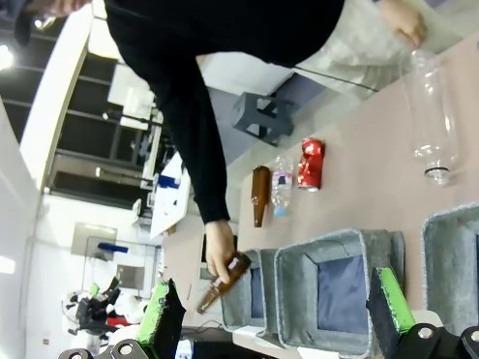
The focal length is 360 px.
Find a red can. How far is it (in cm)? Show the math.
Position in the image: (314, 147)
Endpoints: (308, 190), (313, 139)
Size in pixels = sqrt((313 - 308)^2 + (190 - 139)^2) = 51 px
Real size ≈ 12.7 cm
Depth = focal length * real size / size in pixels = 360 * 12.7 / 51 = 89.6 cm
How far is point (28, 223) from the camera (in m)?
4.573
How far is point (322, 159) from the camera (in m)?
0.866
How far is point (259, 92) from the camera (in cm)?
298.2
